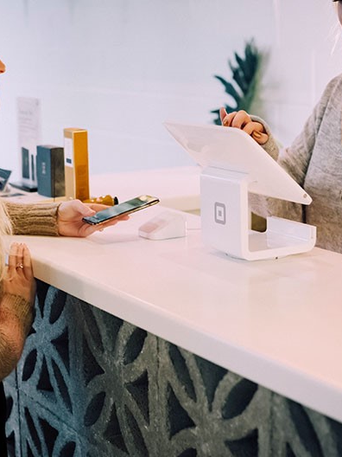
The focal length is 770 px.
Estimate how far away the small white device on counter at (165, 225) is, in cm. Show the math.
Edges: (138, 229), (186, 229)
Real size ≈ 12.1 cm
Size in the image = 186 - 138 = 48 px
Depth = focal length · real size / size in the image = 770 · 12.1 / 48 = 194.1 cm
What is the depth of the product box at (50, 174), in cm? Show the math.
Edges: (49, 145), (51, 197)
Real size ≈ 17.9 cm
Size in the image = √((51 - 49)² + (197 - 145)²) = 52 px
Depth = focal length · real size / size in the image = 770 · 17.9 / 52 = 265.1 cm
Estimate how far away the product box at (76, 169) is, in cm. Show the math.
Edges: (75, 128), (77, 199)
Real size ≈ 22.4 cm
Size in the image = √((77 - 75)² + (199 - 128)²) = 71 px
Depth = focal length · real size / size in the image = 770 · 22.4 / 71 = 242.9 cm
